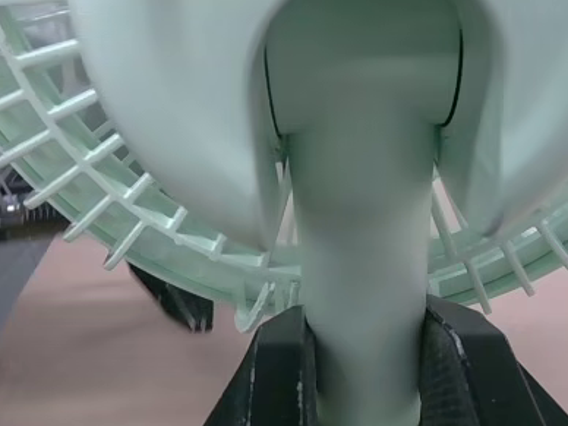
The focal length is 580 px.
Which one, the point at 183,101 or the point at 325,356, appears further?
the point at 325,356

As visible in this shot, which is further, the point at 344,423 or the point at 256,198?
the point at 344,423

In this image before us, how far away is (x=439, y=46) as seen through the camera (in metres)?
0.06

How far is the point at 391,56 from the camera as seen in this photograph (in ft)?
0.20

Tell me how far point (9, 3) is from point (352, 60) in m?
0.06

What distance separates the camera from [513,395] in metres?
0.06

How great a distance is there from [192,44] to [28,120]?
50 millimetres

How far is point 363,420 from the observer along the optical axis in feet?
0.28

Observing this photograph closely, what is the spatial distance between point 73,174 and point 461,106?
63 millimetres

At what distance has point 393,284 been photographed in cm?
7.7

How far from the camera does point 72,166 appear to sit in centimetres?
9.8

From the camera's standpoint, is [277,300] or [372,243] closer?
[372,243]

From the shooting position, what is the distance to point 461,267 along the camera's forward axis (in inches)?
4.17

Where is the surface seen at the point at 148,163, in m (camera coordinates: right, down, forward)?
(-0.014, -0.005, 0.063)

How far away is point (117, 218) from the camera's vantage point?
0.10 m

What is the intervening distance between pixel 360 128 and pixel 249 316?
55 millimetres

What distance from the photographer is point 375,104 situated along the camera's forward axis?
0.07m

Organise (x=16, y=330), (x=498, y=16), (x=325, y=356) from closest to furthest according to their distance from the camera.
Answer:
(x=498, y=16)
(x=325, y=356)
(x=16, y=330)

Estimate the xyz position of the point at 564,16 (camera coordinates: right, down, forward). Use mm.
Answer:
(27, -19, 55)

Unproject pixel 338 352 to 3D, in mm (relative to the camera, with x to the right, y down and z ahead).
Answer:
(8, 20, 82)

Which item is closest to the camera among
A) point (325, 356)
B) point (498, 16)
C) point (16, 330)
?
point (498, 16)
